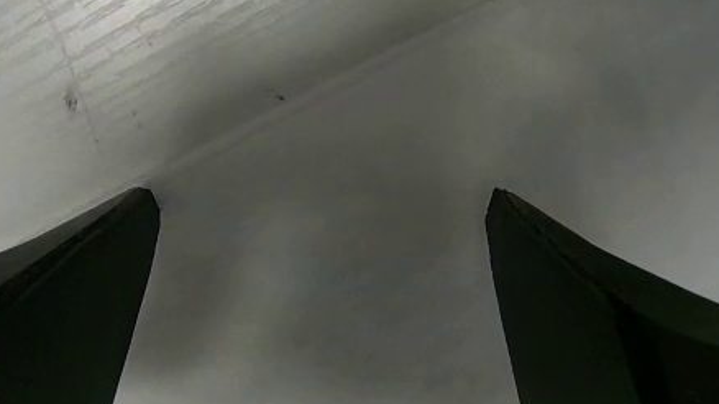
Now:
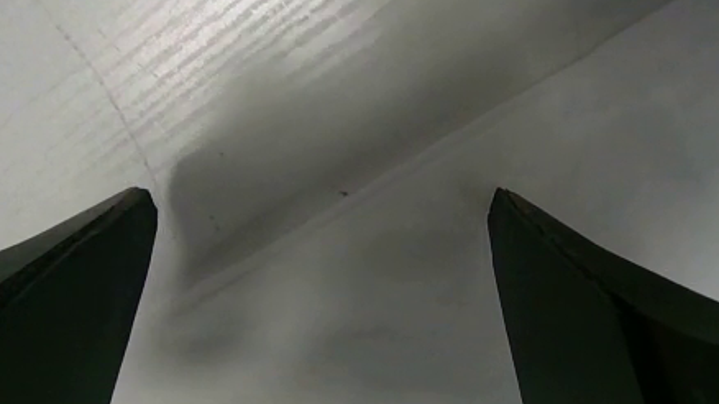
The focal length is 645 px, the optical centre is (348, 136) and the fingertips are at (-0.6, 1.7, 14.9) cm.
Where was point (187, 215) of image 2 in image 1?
[106, 110]
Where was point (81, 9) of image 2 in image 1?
out of view
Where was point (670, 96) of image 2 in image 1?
[627, 25]
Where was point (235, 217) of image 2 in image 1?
[160, 116]
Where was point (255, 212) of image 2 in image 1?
[182, 112]
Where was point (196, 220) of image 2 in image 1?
[116, 116]
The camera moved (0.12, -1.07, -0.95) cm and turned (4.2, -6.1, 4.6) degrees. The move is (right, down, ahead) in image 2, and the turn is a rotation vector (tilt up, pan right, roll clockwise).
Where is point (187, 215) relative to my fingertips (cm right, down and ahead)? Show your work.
Same point in image 1: (106, 110)
Lens distortion: small
With the camera's turn undone = (106, 110) rotated by (-4.2, 6.1, -4.6) degrees = (182, 174)
Shift in y = 174 - 215 = -41 px
Pixels from centre = 174 - 136 = 38 px
Depth = (focal length · move down - pixels from centre · move ahead) / shift = (645 · (-1.07) - 38 · (-0.95)) / (-41) = (-690.15 - (-36.1)) / (-41) = -654.05 / (-41) = 16.0 cm
Right of the camera = (x - centre x) · depth / focal length = (187 - 348) · 16.0 / 645 = -4.0 cm
Down from the camera = (y - centre y) · depth / focal length = (215 - 136) · 16.0 / 645 = 2.0 cm
Offset = (right, down, depth) - fingertips = (-4.0, 2.0, 16.0) - (-0.6, 1.7, 14.9) = (-3.4, 0.3, 1.1) cm
Between the fingers? maybe
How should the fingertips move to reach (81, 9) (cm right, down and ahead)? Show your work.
Same point in image 1: out of view, so can't triangulate
Depth ≈ 15.2 cm
Right of the camera = (x - centre x) · depth / focal length = (81 - 348) · 15.2 / 645 = -6.3 cm
Down from the camera = (y - centre y) · depth / focal length = (9 - 136) · 15.2 / 645 = -3.0 cm
Offset = (right, down, depth) - fingertips = (-6.3, -3.0, 15.2) - (-0.6, 1.7, 14.9) = (-5.7, -4.7, 0.3) cm
Between the fingers? no
